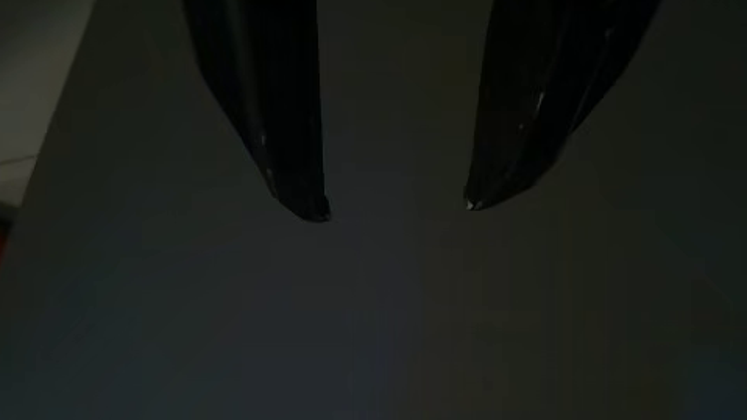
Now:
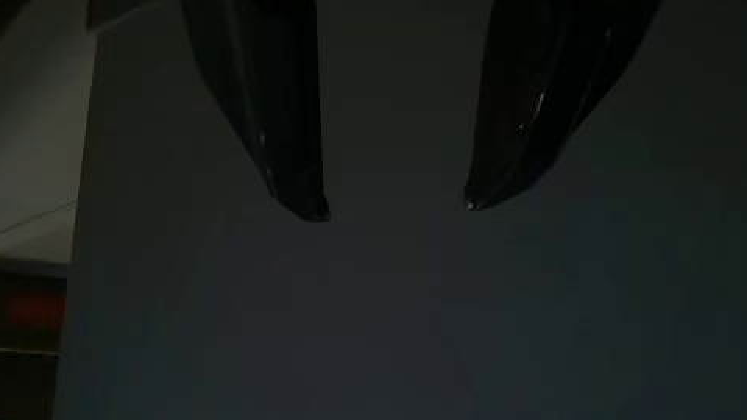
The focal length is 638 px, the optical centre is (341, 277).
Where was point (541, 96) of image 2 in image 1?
on the gripper
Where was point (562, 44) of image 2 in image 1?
on the gripper
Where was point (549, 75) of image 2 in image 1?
on the gripper
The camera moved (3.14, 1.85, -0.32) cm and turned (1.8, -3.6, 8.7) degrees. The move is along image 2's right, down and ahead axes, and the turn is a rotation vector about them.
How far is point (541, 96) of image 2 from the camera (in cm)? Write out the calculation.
In image 1: it moves with the camera, so can't triangulate
Depth: about 7.5 cm
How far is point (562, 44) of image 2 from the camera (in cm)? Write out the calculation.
In image 1: it moves with the camera, so can't triangulate
Depth: about 6.8 cm
